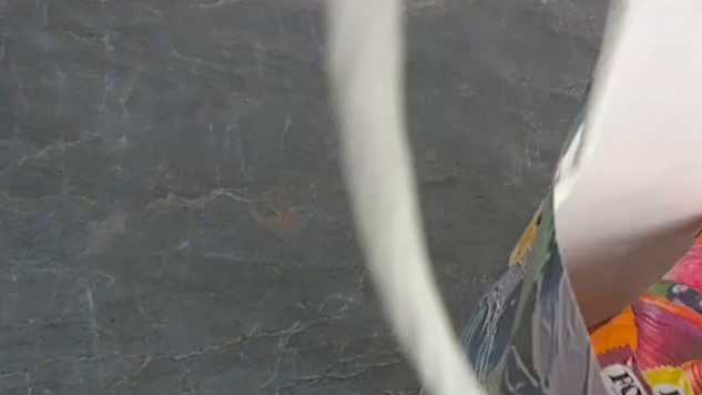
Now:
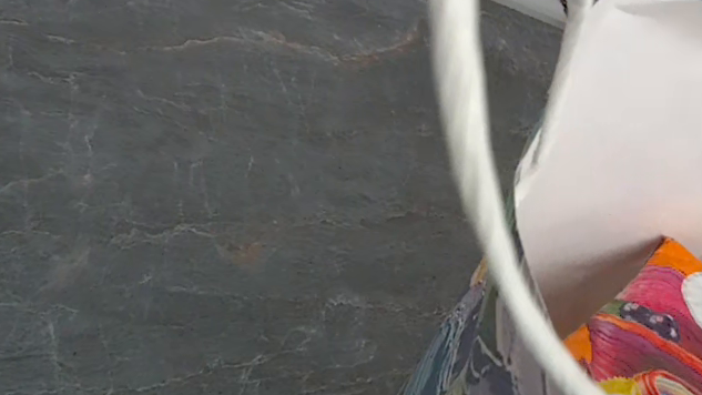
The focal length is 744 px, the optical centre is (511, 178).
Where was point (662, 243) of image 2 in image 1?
out of view
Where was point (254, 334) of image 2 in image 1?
[291, 302]
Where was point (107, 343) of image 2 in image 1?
[144, 310]
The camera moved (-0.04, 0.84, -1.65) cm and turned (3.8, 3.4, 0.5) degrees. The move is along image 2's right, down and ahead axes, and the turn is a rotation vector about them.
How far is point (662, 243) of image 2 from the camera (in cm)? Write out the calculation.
In image 1: out of view, so can't triangulate
Estimated depth ≈ 31.7 cm
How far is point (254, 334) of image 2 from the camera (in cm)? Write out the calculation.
In image 1: (291, 302)
Lens distortion: small, but non-square pixels can throw off triangulation
Estimated depth ≈ 35.7 cm
